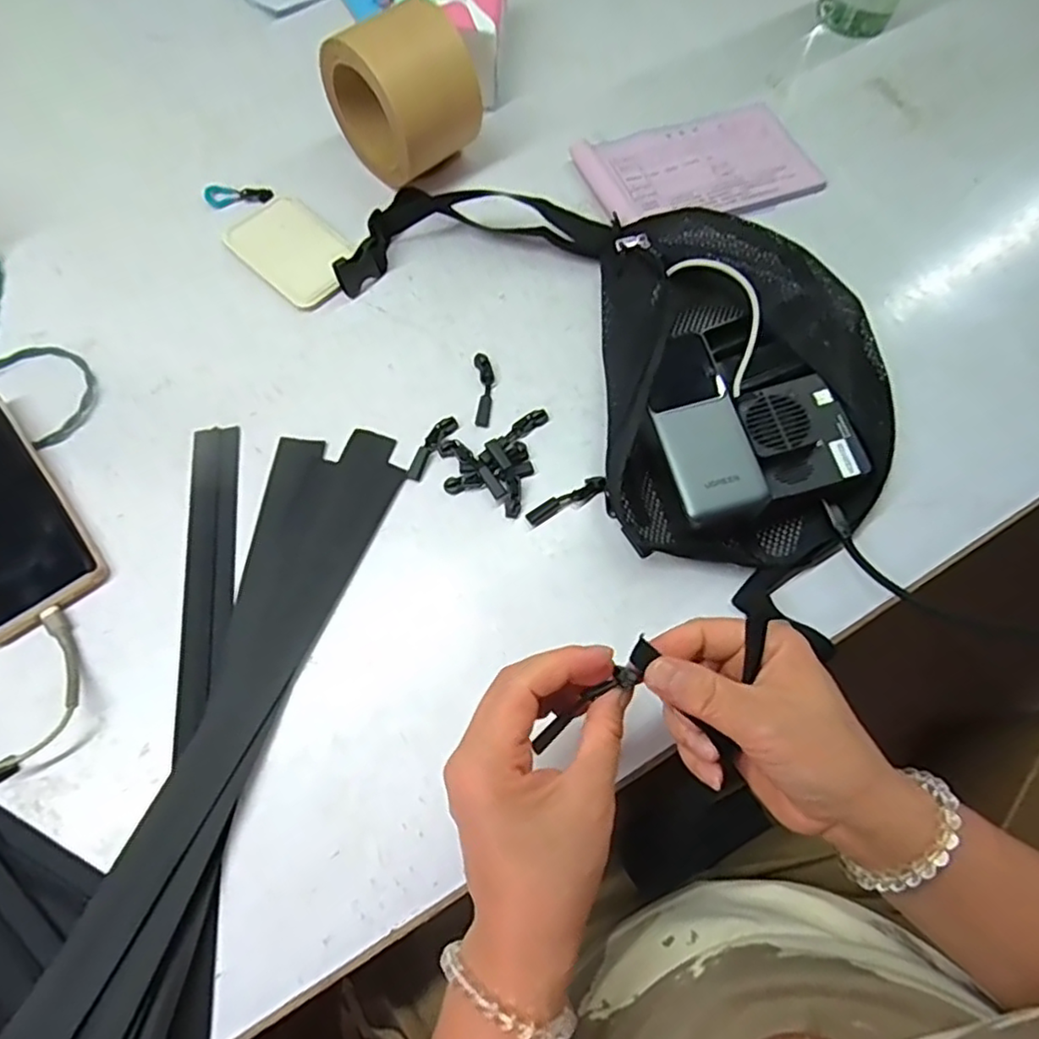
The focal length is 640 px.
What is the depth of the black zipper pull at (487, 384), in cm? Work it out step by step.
Opposite edges: (483, 353), (485, 428)
Real size: about 5.4 cm
Apparent size = sqrt((485 - 483)^2 + (428 - 353)^2) = 75 px
Depth = focal length * real size / apparent size = 640 * 5.4 / 75 = 46.1 cm
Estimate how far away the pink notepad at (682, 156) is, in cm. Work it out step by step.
Opposite edges: (593, 194), (801, 148)
Real size: about 18.0 cm
Apparent size = sqrt((801 - 593)^2 + (194 - 148)^2) = 213 px
Depth = focal length * real size / apparent size = 640 * 18.0 / 213 = 54.1 cm
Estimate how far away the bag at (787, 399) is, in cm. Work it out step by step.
Opposite edges: (746, 219), (746, 566)
Real size: about 24.2 cm
Apparent size = 566 - 219 = 347 px
Depth = focal length * real size / apparent size = 640 * 24.2 / 347 = 44.6 cm
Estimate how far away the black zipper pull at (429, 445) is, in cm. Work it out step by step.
Opposite edges: (453, 417), (408, 479)
Real size: about 5.3 cm
Apparent size = sqrt((453 - 408)^2 + (479 - 417)^2) = 77 px
Depth = focal length * real size / apparent size = 640 * 5.3 / 77 = 44.1 cm
